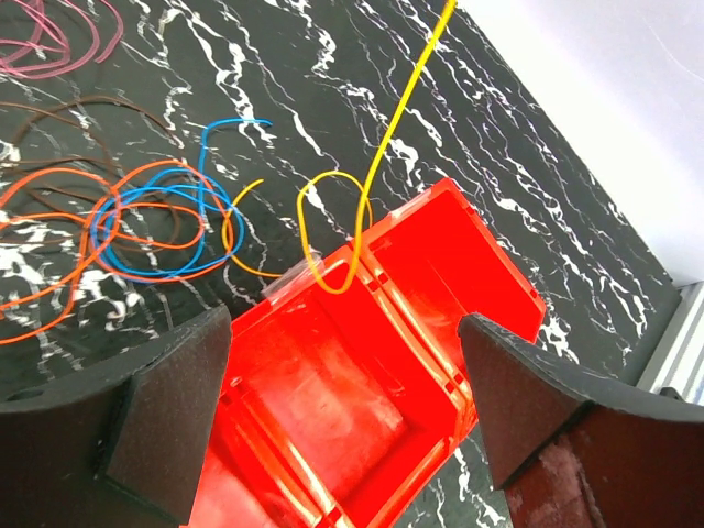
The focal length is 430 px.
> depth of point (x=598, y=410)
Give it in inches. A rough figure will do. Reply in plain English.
Point (x=598, y=410) lies at roughly 3 inches from the camera.
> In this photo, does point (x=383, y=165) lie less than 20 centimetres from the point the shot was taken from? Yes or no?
no
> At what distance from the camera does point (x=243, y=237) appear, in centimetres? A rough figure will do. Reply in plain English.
From where the picture was taken, point (x=243, y=237) is about 35 centimetres away.
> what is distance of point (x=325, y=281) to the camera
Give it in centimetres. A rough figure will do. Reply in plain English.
Relative to the camera, point (x=325, y=281) sits at a depth of 29 centimetres.
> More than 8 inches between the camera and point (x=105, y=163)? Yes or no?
yes
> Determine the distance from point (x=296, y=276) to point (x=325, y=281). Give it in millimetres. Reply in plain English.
The distance of point (x=296, y=276) from point (x=325, y=281) is about 27 millimetres.
